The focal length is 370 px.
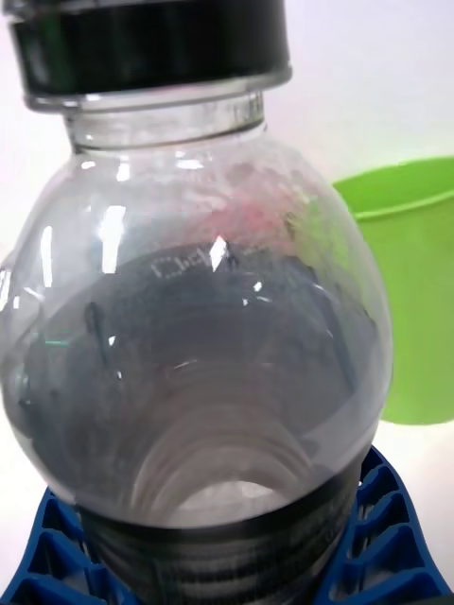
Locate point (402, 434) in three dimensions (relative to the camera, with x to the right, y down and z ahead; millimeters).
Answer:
(176, 127, 363)

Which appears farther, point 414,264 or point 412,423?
point 412,423

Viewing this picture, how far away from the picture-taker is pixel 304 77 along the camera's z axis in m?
0.400

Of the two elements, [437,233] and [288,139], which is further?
[288,139]

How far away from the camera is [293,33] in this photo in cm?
38.5

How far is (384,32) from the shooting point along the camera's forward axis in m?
0.349

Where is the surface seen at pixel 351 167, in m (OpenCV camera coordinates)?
(0.147, -0.158, 0.423)

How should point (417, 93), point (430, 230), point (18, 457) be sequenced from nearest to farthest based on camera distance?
point (430, 230) < point (417, 93) < point (18, 457)

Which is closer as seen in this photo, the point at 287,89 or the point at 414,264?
the point at 414,264

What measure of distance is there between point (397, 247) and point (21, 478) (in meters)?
0.519

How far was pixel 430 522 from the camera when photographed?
0.931 feet

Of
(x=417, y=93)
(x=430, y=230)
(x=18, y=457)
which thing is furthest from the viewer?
(x=18, y=457)

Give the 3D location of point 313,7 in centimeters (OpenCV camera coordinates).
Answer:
(9.0, -29.7, 36.5)

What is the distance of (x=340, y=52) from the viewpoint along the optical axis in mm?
373

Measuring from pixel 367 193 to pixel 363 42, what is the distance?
0.474 ft

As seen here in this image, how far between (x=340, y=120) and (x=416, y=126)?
0.077 metres

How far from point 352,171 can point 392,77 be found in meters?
0.097

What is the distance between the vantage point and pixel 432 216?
26.8 cm

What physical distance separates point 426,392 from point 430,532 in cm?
11.6

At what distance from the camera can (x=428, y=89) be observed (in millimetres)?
353

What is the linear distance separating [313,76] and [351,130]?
0.071 metres

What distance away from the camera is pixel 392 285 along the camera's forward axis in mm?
296

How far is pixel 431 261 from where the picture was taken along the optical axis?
28.6 cm
